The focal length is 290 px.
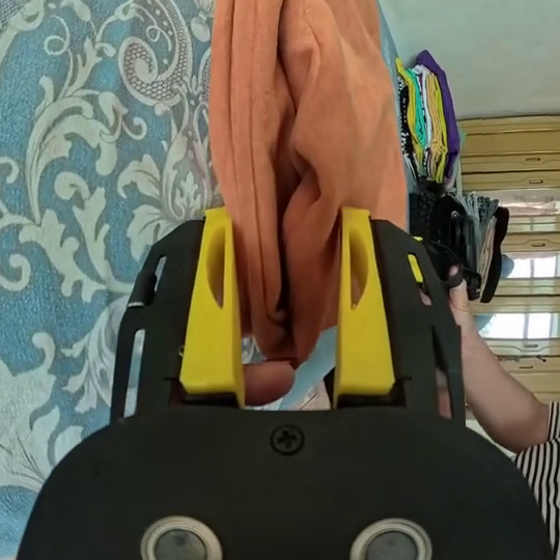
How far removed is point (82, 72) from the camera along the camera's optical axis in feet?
0.357

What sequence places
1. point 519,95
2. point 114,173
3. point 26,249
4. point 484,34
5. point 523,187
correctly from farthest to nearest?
point 523,187 → point 519,95 → point 484,34 → point 114,173 → point 26,249

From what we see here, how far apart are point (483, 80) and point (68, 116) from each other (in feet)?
6.680

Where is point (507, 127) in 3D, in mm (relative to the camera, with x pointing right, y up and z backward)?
(1710, 1039, -1538)

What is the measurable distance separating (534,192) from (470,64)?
106.1 cm

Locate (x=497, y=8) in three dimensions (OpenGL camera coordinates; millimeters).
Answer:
(942, 1076, -636)

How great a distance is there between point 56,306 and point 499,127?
8.274 feet

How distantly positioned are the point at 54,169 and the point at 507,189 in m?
2.371

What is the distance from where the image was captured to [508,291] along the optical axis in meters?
1.767

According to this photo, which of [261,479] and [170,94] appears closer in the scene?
[261,479]

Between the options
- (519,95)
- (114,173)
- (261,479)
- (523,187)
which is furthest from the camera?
(523,187)

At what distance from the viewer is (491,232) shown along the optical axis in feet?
3.567

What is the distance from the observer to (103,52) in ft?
0.377

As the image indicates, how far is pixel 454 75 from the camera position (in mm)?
1215

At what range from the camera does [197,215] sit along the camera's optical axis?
0.203m

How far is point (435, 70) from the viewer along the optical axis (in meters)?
0.978

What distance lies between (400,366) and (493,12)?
1549 mm

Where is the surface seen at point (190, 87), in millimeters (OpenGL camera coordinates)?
(-68, 139, -177)

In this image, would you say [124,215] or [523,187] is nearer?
[124,215]

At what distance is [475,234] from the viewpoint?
1115 millimetres

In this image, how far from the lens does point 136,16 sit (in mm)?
122

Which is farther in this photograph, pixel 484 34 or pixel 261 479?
pixel 484 34

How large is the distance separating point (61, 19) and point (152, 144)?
9.8 centimetres
